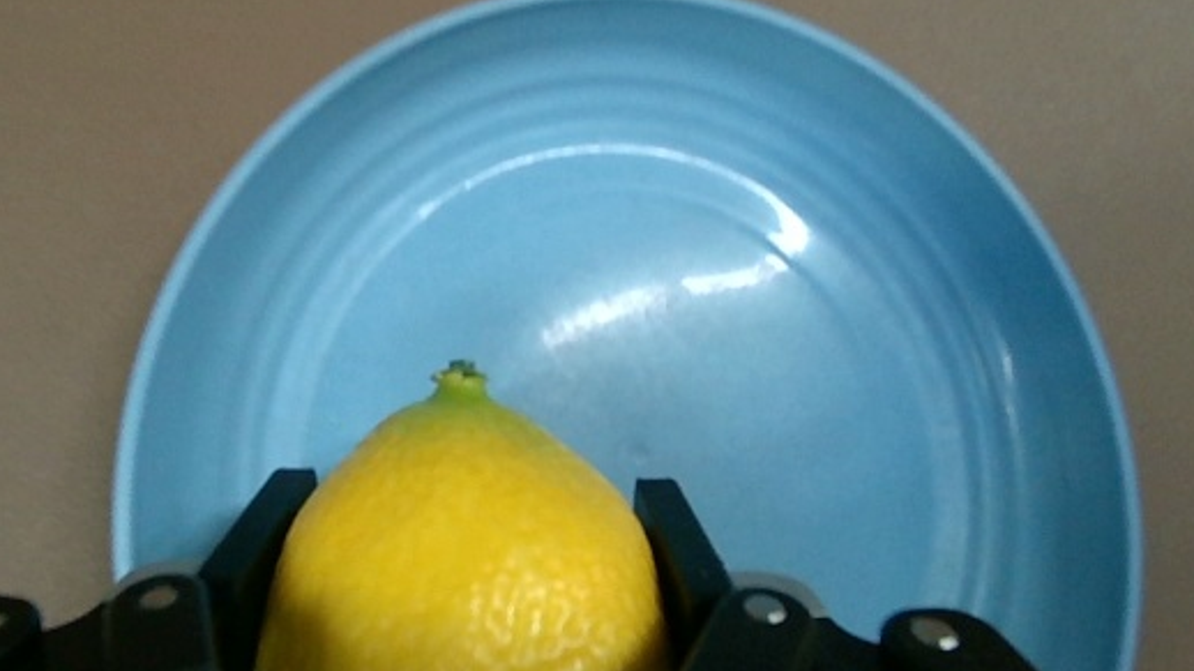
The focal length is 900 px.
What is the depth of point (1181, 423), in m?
0.214
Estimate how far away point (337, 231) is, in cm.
18.2
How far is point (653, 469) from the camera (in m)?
0.186
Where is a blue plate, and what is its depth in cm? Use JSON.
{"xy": [711, 238], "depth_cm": 20.1}
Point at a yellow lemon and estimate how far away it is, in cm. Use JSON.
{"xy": [457, 586], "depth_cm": 11.5}
